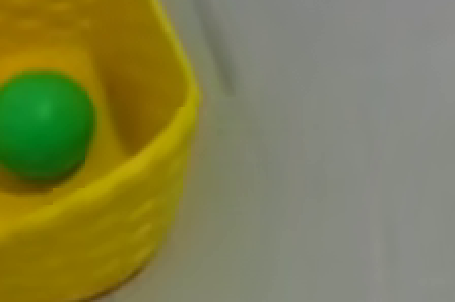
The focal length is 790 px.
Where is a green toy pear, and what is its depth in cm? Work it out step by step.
Position in the image: (39, 126)
Endpoints: (39, 71), (39, 185)
Apparent size = 185 − 71 = 114 px
Real size ≈ 6.8 cm
Distance = focal length × real size ÷ apparent size = 790 × 6.8 ÷ 114 = 47.1 cm
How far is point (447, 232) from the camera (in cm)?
43.0
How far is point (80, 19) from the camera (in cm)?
52.0
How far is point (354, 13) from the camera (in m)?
0.530
